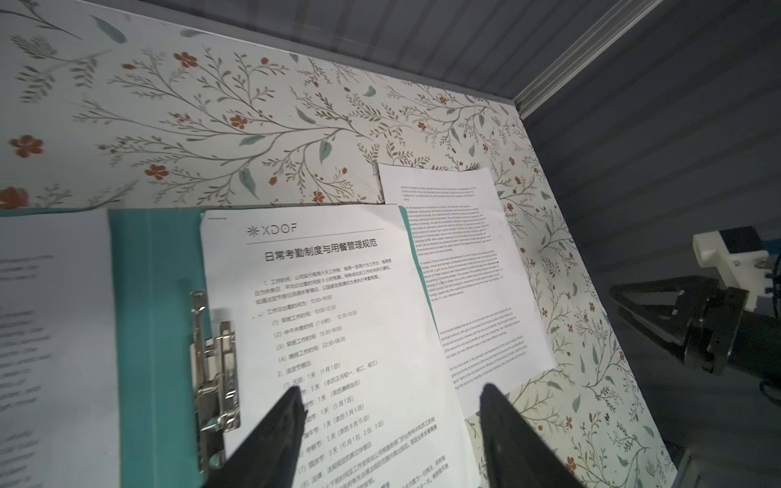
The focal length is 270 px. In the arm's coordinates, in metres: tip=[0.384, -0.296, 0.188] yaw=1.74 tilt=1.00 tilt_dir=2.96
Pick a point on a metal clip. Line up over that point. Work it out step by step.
Metal clip: pixel (212, 353)
Where the gripper would land: (292, 393)
Gap right in the picture ~ -0.064 m
Gap up in the picture ~ 0.026 m
Picture right, in the arm's axes = (cos(yaw), sin(yaw)) = (cos(1.74), sin(1.74)) = (-0.168, 0.986)
Picture up, in the arm's axes = (-sin(yaw), cos(yaw)) = (-0.986, -0.168)
Move = gap right * picture right + gap up * picture up = -0.064 * (-0.168, 0.986) + 0.026 * (-0.986, -0.168) = (-0.015, -0.067) m
New position = tip + move = (0.384, -0.296) + (-0.015, -0.067) = (0.369, -0.363) m
Distance to move = sqrt((-0.015)**2 + (-0.067)**2) = 0.069 m
Lined up before moving (within 0.02 m)? 0.069 >= 0.02, so no
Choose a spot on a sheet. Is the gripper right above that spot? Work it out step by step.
Sheet: pixel (486, 314)
Where the gripper would land: (292, 393)
Gap right in the picture ~ 0.240 m
Gap up in the picture ~ 0.085 m
Picture right, in the arm's axes = (cos(yaw), sin(yaw)) = (cos(1.74), sin(1.74)) = (-0.168, 0.986)
Picture up, in the arm's axes = (-sin(yaw), cos(yaw)) = (-0.986, -0.168)
Move = gap right * picture right + gap up * picture up = 0.240 * (-0.168, 0.986) + 0.085 * (-0.986, -0.168) = (-0.124, 0.222) m
New position = tip + move = (0.384, -0.296) + (-0.124, 0.222) = (0.260, -0.074) m
Distance to move = sqrt((-0.124)**2 + 0.222**2) = 0.254 m
Lined up (within 0.02 m)? 0.254 >= 0.02, so no
